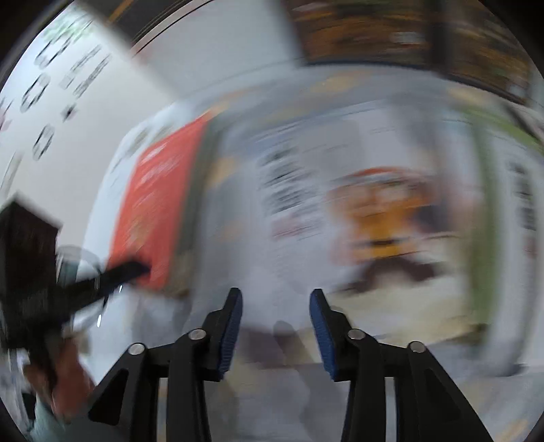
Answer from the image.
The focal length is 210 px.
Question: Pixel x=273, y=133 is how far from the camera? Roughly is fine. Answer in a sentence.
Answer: The depth is 21 centimetres.

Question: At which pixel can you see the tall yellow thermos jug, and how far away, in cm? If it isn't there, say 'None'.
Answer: None

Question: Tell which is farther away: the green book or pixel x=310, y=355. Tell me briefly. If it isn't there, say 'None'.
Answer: Looks like the green book.

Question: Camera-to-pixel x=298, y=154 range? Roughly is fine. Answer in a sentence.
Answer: Pixel x=298, y=154 sits about 18 centimetres away.

